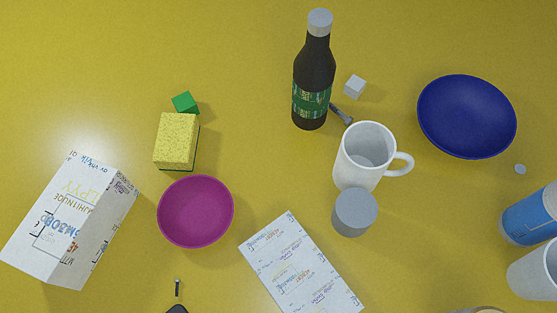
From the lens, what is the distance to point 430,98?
0.68 metres

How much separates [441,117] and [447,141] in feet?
0.15

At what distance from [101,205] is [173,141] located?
14.5cm

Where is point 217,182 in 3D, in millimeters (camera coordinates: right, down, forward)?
(-92, 39, 612)

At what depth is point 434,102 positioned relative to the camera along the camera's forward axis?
0.69m

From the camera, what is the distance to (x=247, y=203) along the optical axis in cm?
62.7

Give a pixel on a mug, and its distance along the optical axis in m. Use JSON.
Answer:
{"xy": [367, 152], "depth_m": 0.636}

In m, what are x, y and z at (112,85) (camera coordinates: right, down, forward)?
(-0.295, -0.127, 0.719)

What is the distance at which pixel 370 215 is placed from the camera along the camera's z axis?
55.9cm

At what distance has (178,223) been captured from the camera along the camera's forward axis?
61.0cm

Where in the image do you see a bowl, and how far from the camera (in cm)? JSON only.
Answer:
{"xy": [466, 117], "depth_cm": 68.2}

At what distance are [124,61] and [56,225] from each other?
0.34m

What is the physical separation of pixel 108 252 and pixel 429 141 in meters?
0.53

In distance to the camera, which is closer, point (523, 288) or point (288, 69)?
point (523, 288)

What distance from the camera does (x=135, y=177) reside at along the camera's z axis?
0.65 m

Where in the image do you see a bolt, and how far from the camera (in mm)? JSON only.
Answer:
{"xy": [341, 115], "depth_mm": 675}

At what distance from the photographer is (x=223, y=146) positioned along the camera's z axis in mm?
668

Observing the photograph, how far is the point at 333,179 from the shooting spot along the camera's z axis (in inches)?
25.18

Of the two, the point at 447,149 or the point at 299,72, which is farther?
the point at 447,149

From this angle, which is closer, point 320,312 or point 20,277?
point 320,312

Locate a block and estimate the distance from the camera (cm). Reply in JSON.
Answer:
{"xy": [185, 104], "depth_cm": 66.5}
